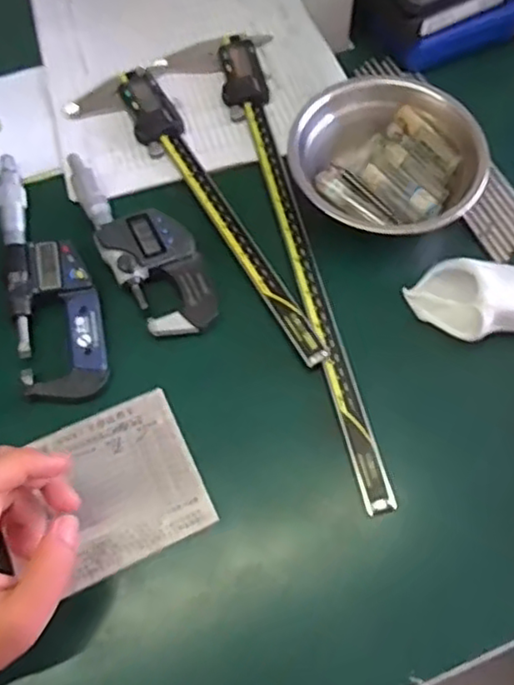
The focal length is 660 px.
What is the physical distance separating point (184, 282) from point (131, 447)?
112 mm

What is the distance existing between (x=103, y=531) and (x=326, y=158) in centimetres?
29.1

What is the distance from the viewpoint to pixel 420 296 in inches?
17.06

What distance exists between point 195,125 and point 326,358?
0.209m

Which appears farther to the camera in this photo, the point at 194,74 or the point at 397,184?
the point at 194,74

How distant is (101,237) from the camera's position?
436mm

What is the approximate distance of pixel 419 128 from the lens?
17.76 inches

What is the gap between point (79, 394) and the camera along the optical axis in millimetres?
406

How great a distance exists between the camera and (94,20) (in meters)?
0.546

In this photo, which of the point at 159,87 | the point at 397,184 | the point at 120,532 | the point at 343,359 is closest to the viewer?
the point at 120,532

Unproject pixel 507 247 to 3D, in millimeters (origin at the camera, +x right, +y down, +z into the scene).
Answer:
(173, -66, 448)

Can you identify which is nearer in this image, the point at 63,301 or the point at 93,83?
the point at 63,301

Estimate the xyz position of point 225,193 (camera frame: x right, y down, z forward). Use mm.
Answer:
(-22, -106, 472)

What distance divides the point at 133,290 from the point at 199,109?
6.32 inches

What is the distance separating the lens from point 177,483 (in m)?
0.384

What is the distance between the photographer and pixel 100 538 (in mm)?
372

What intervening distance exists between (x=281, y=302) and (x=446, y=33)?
0.818 feet

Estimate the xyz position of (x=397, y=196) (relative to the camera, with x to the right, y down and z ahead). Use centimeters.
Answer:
(9.8, -10.2, 45.7)

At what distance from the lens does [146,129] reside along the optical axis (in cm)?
48.5

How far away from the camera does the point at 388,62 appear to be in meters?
0.521

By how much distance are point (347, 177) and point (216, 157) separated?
9.7 centimetres

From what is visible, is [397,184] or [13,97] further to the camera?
[13,97]

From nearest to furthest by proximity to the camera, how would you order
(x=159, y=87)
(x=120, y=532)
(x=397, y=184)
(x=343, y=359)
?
1. (x=120, y=532)
2. (x=343, y=359)
3. (x=397, y=184)
4. (x=159, y=87)
